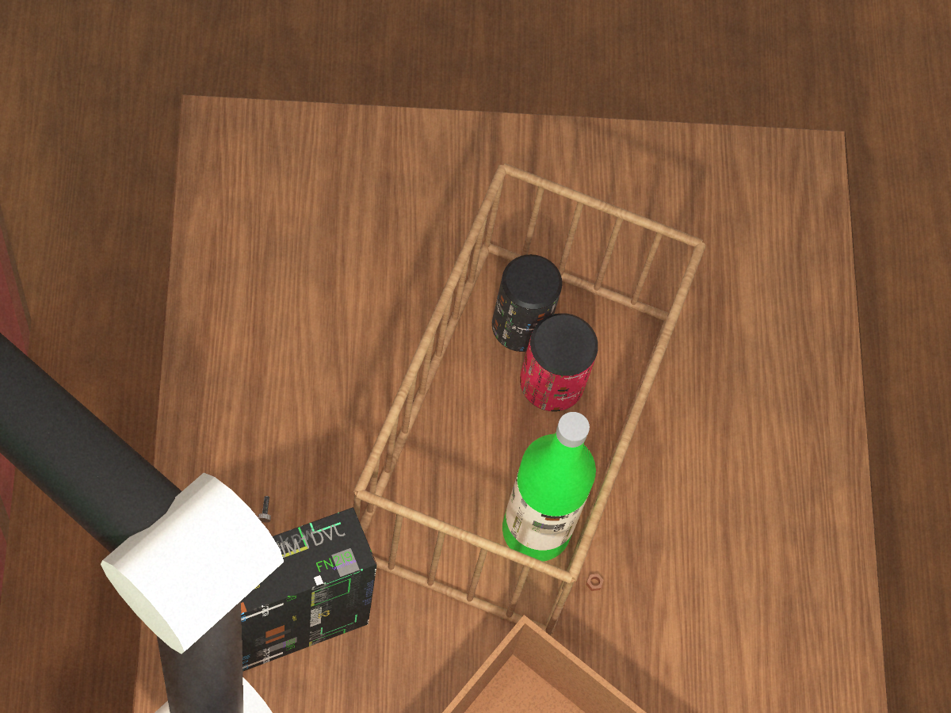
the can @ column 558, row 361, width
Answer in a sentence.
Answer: The width across the can @ column 558, row 361 works out to 0.2 ft.
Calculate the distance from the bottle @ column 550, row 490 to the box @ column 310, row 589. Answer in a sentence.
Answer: The actual distance between the bottle @ column 550, row 490 and the box @ column 310, row 589 is close to 0.8 ft.
